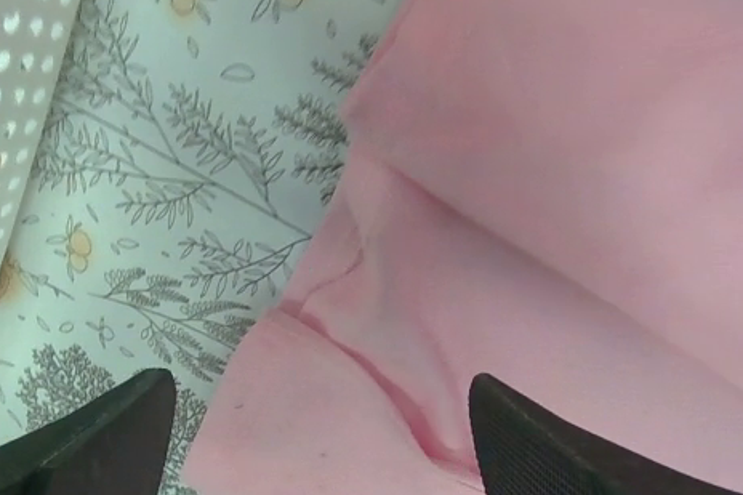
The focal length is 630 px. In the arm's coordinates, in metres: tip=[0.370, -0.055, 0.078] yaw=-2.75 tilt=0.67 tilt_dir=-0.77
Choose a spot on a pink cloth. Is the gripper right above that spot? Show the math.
Pink cloth: pixel (588, 205)
Going straight down, the gripper lands at: (378, 315)
Offset right in the picture ≈ 0.060 m
Offset up in the picture ≈ 0.039 m
Picture right, in the arm's axes = (cos(yaw), sin(yaw)) = (cos(-2.75), sin(-2.75)) = (-0.924, -0.382)
Picture up, in the arm's axes = (-sin(yaw), cos(yaw)) = (0.382, -0.924)
Move = offset right × picture right + offset up × picture up = 0.060 × (-0.924, -0.382) + 0.039 × (0.382, -0.924) = (-0.041, -0.059) m
New position = tip + move = (0.370, -0.055) + (-0.041, -0.059) = (0.329, -0.114) m
Length of the move = √((-0.041)² + (-0.059)²) = 0.072 m
Lined up (within 0.02 m)? 0.072 ≥ 0.02, so no
